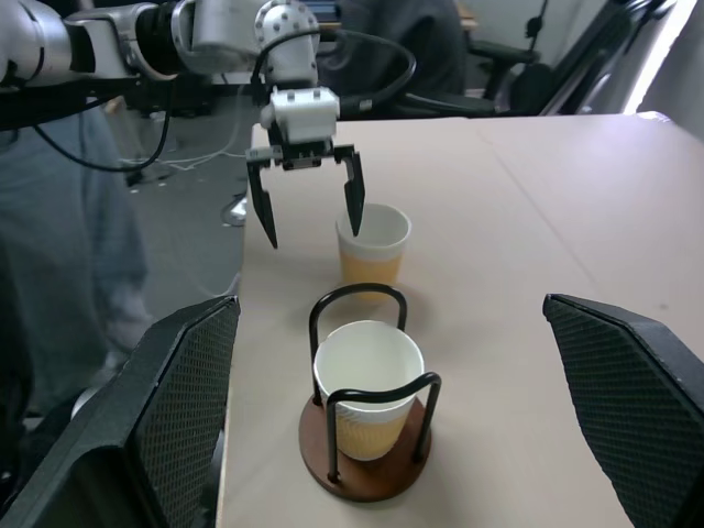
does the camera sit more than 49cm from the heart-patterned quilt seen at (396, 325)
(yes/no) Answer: I can't tell, because I don't see any heart-patterned quilt.
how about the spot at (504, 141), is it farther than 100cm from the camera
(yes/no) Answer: no
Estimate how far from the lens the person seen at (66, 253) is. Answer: Looks like 79.4cm.
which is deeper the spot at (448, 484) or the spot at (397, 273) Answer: The farther one is the spot at (397, 273).
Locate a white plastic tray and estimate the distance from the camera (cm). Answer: I can't answer that: there isn't a white plastic tray in the photo.
